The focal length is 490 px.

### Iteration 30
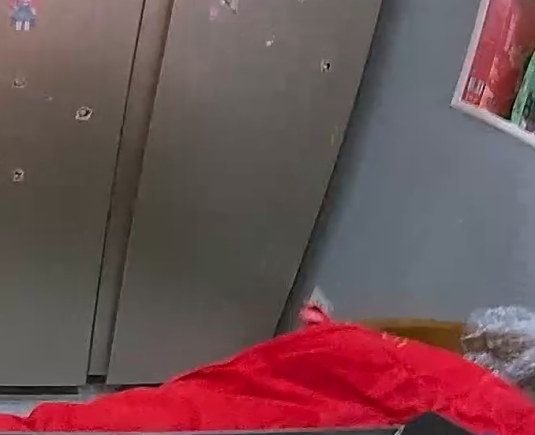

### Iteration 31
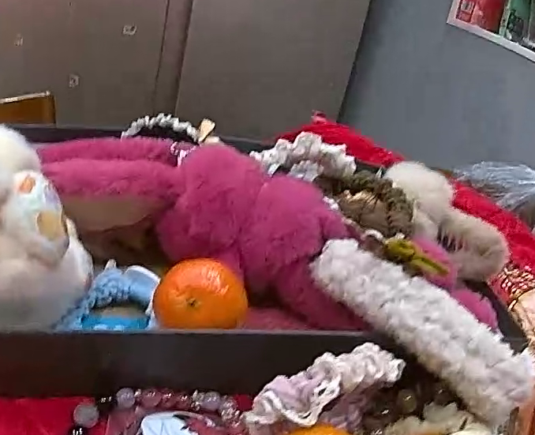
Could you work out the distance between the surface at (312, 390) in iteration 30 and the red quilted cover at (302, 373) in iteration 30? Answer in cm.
approx. 1.4 cm
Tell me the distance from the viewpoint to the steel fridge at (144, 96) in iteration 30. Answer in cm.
approx. 93.4 cm
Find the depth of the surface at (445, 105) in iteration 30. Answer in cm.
approx. 97.2 cm
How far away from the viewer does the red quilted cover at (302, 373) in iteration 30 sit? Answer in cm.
approx. 32.0 cm
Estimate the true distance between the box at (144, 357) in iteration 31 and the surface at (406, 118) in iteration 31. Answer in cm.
approx. 115.4 cm
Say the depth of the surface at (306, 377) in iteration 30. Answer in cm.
approx. 32.0 cm
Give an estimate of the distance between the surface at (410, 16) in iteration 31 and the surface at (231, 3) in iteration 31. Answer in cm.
approx. 45.2 cm
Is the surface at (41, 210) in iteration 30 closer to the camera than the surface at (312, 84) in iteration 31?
yes
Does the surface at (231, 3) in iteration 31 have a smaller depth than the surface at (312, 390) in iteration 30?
no
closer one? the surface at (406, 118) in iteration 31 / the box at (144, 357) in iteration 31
the box at (144, 357) in iteration 31
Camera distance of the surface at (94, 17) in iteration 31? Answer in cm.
approx. 99.5 cm
